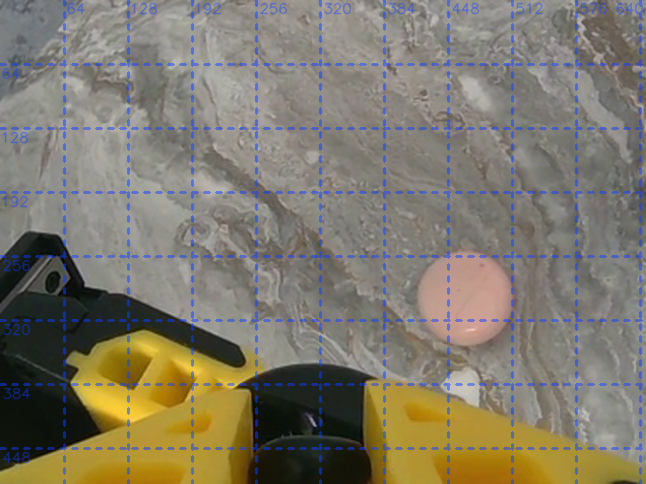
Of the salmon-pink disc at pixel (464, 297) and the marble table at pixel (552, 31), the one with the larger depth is the marble table.
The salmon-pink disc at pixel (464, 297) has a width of 4.9 centimeters.
